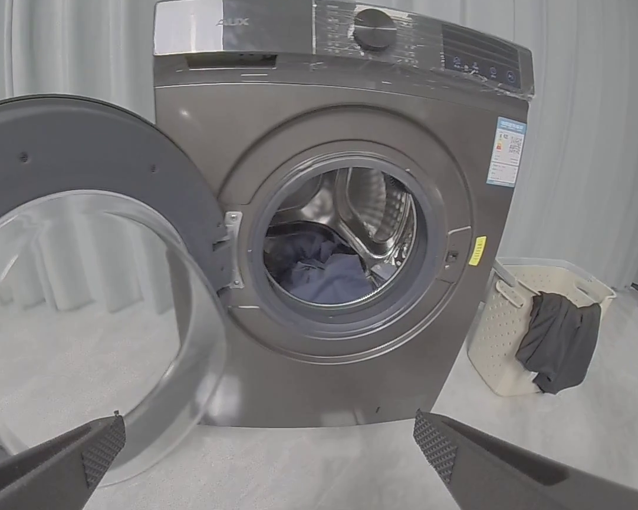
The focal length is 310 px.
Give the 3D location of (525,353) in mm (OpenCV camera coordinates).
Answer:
(533, 240, 700)

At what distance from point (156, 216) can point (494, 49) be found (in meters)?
0.540

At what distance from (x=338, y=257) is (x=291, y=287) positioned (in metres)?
0.164

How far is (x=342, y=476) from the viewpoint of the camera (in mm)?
578

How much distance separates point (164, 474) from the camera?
0.501m

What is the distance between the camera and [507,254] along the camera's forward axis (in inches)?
46.91

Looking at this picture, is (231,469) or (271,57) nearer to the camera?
(271,57)

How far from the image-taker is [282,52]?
0.349 m

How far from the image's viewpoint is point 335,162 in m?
0.436

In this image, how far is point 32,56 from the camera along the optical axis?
57.7cm

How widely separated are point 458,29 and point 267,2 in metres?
0.278

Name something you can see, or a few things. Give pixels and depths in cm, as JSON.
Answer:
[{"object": "washing machine", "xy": [333, 109], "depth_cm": 40.9}]

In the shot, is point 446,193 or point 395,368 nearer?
point 446,193

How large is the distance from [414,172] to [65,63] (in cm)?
99.6

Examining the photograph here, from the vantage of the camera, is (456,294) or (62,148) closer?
(62,148)

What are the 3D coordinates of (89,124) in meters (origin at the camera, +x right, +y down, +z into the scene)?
(-0.189, -0.115, 0.202)

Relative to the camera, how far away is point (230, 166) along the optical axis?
0.411 m

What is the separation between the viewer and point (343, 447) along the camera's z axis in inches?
25.44
